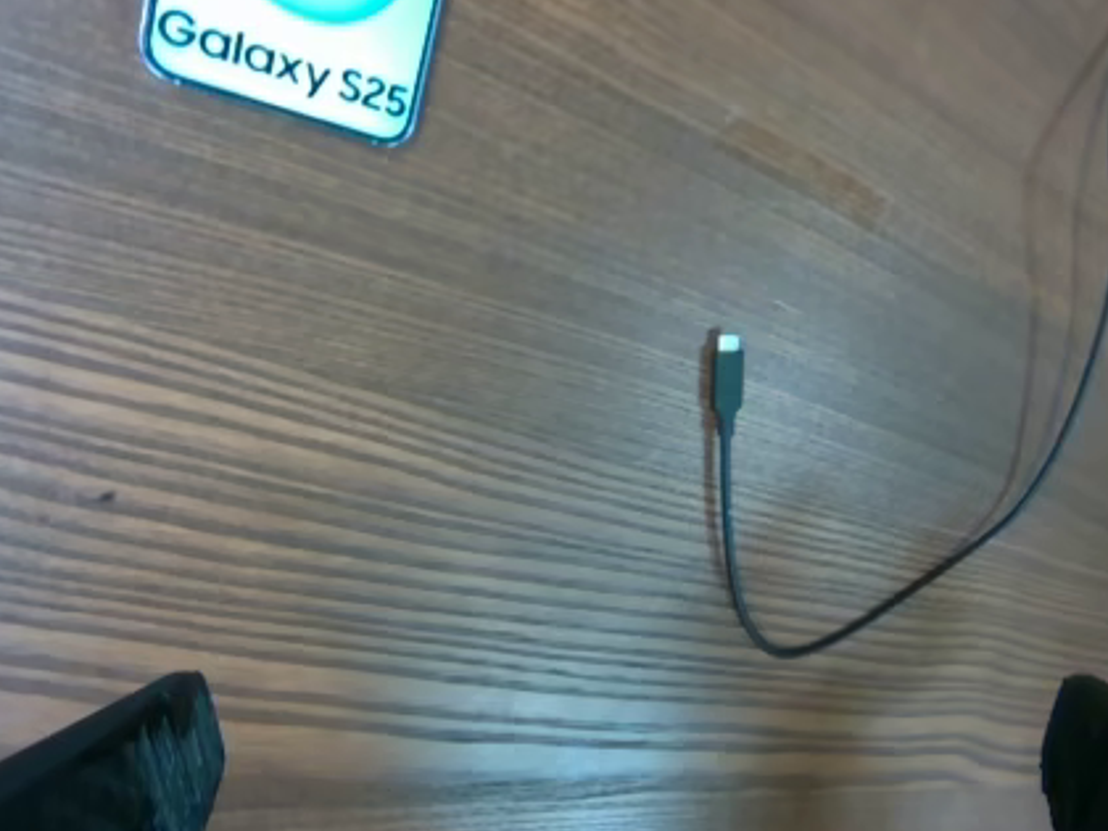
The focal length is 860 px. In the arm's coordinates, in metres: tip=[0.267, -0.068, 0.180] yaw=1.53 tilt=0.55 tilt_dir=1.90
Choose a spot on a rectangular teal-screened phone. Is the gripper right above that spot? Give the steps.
Rectangular teal-screened phone: at (286, 17)
Going straight down, the gripper lands at: (318, 372)
Gap right in the image ≈ -0.002 m
Gap up in the image ≈ 0.099 m
Image right, in the arm's axes = (cos(yaw), sin(yaw)) = (cos(1.53), sin(1.53)) = (0.041, 0.999)
Image up, in the arm's axes = (-sin(yaw), cos(yaw)) = (-0.999, 0.041)
Move = gap right × image right + gap up × image up = -0.002 × (0.041, 0.999) + 0.099 × (-0.999, 0.041) = (-0.099, 0.002) m
New position = tip + move = (0.267, -0.068) + (-0.099, 0.002) = (0.168, -0.066) m
Distance to move = √((-0.099)² + 0.002²) = 0.099 m
Lined up (within 0.02 m)? 0.099 ≥ 0.02, so no
